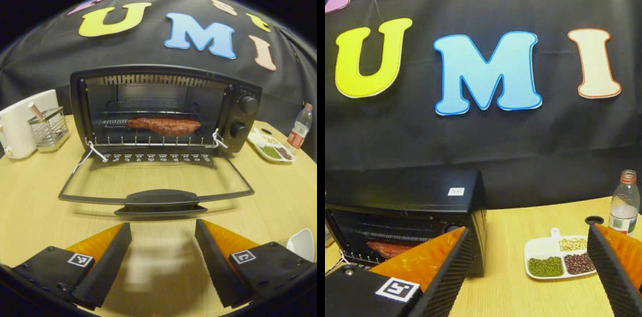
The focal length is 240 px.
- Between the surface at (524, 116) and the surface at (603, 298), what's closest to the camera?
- The surface at (603, 298).
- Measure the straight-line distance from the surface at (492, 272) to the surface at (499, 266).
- 25 millimeters.
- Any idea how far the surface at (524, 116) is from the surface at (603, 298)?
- 582 millimeters.
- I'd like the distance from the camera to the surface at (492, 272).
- 417 millimeters.
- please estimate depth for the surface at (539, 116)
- 671 millimeters.
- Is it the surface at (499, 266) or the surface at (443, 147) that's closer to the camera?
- The surface at (499, 266).
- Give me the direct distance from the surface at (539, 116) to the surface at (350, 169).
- 699 millimeters.
